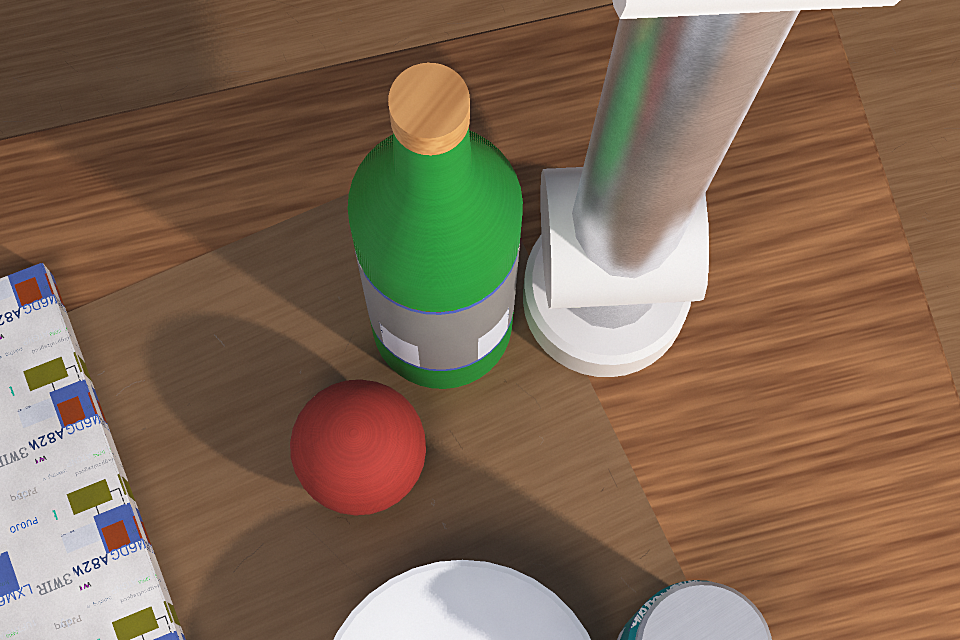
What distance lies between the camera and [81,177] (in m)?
0.926

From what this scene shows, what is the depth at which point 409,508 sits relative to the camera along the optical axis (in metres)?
0.877

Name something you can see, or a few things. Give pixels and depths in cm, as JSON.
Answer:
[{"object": "bottle", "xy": [436, 235], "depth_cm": 68.8}]

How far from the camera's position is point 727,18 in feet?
1.520

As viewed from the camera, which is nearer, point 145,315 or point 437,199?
point 437,199

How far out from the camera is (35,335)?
875 mm

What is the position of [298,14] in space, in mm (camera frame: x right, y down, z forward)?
(-185, -312, 1707)

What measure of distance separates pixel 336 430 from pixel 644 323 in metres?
0.172

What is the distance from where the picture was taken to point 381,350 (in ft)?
2.897

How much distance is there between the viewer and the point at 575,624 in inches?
32.04

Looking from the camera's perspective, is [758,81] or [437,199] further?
[437,199]

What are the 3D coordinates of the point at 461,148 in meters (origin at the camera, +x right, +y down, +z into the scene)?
(-0.007, -0.065, 0.638)

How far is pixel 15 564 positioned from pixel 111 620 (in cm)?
5.7

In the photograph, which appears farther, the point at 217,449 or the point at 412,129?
the point at 217,449

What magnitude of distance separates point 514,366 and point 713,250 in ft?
0.419

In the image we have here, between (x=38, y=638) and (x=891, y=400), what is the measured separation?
1.506 feet

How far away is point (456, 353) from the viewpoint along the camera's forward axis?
82.5 centimetres

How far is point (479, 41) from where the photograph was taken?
0.950 metres
